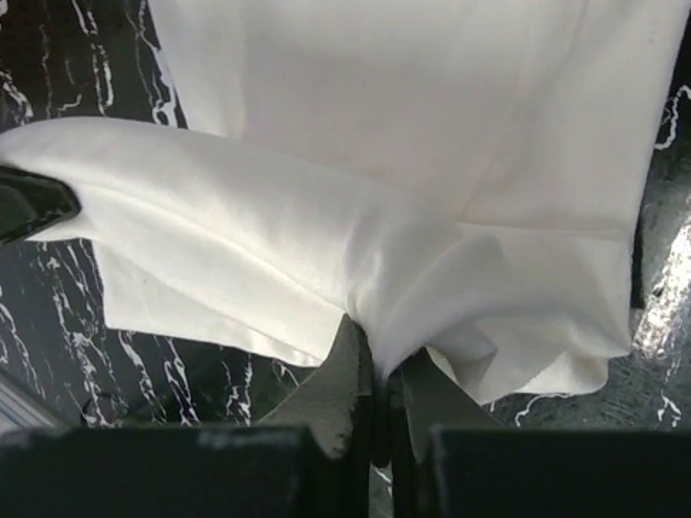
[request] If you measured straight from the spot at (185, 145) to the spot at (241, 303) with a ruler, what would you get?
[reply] distance from the spot at (185, 145) to the spot at (241, 303) is roughly 2.1 inches
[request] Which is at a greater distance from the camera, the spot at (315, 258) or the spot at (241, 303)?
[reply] Comparing the spot at (315, 258) with the spot at (241, 303), the object at greater depth is the spot at (241, 303).
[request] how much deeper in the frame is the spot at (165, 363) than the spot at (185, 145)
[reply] Along the optical axis, the spot at (165, 363) lies beyond the spot at (185, 145) by 10.4 inches.
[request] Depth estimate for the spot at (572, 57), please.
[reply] From the lens, the spot at (572, 57) is about 6.9 inches away.
